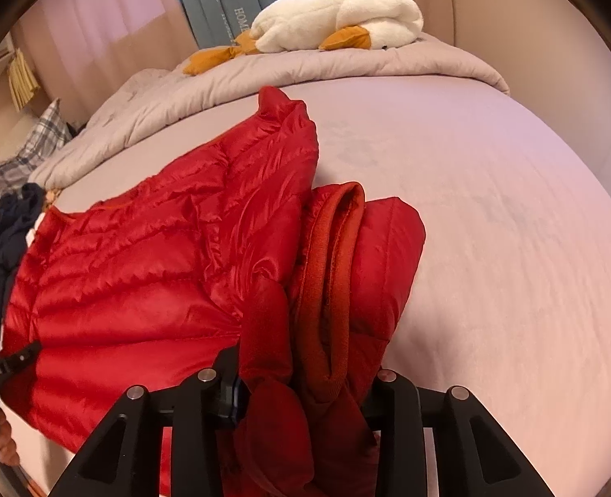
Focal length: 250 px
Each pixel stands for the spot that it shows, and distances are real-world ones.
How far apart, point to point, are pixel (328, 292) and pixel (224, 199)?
115 millimeters

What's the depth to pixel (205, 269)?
147 millimeters

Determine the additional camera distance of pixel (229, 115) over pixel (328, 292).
332 millimeters

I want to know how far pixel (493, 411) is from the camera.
97 millimeters

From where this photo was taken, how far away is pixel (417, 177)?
223 millimeters

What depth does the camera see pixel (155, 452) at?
47 millimeters

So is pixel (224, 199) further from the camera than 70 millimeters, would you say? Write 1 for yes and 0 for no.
1

